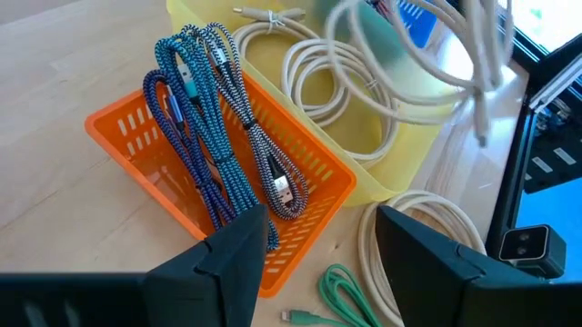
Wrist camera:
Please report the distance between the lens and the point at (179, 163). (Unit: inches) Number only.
9.4
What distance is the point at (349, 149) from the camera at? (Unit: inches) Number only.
12.3
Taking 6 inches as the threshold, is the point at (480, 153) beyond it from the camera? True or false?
True.
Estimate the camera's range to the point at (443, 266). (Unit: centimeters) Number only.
6.5
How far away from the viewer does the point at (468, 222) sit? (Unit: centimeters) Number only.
29.8
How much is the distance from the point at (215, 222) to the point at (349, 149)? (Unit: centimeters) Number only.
16.6
